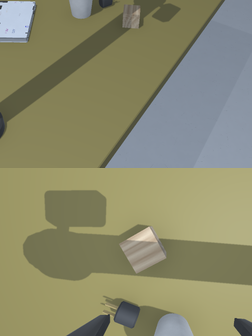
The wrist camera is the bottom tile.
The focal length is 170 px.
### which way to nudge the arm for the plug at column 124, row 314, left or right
left

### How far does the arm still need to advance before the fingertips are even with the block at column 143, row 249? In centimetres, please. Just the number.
8.9

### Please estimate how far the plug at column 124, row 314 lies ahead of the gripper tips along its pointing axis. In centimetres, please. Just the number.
10.1

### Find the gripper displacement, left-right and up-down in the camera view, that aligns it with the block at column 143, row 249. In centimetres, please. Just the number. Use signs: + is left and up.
(2.5, 3.6)

